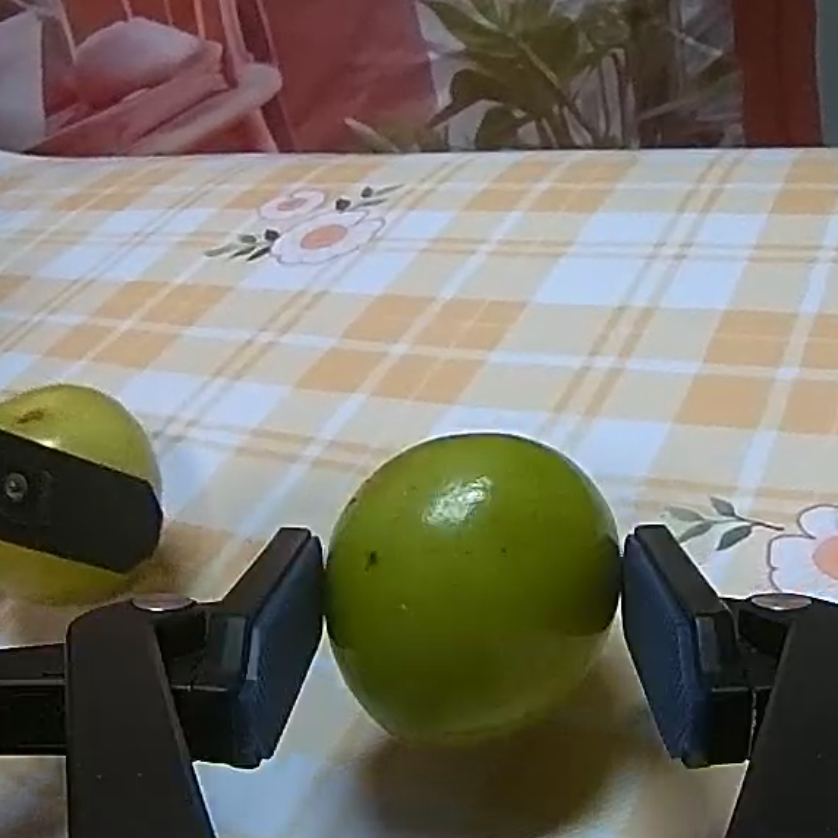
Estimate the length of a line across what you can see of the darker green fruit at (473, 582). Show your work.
Physical size: about 4.1 cm
Edges: (473, 432), (473, 743)
Size in pixels = 743 - 432 = 311 px
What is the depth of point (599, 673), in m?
0.180
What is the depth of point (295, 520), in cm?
23.9
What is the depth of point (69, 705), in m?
0.077
